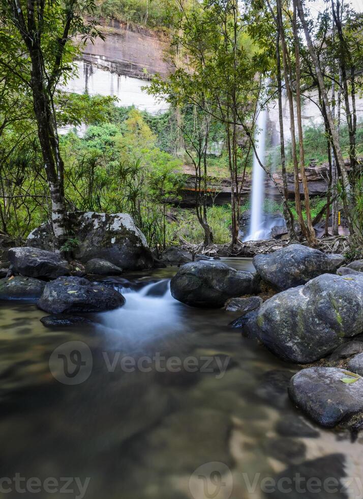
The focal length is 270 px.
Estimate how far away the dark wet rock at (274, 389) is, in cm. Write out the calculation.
Opposite edges: (276, 369), (276, 407)
Actual span ≈ 26.8 cm
Span in the image = 407 − 369 = 38 px
Distance = focal length × actual span / span in the image = 270 × 26.8 / 38 = 190.4 cm
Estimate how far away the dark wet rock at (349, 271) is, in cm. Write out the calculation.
Opposite edges: (336, 271), (362, 271)
Actual span ≈ 31.7 cm
Span in the image = 362 − 336 = 26 px
Distance = focal length × actual span / span in the image = 270 × 31.7 / 26 = 329.2 cm
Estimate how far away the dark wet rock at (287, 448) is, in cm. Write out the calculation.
Opposite edges: (263, 447), (305, 453)
Actual span ≈ 21.8 cm
Span in the image = √((305 − 263)² + (453 − 447)²) = 42 px
Distance = focal length × actual span / span in the image = 270 × 21.8 / 42 = 140.1 cm
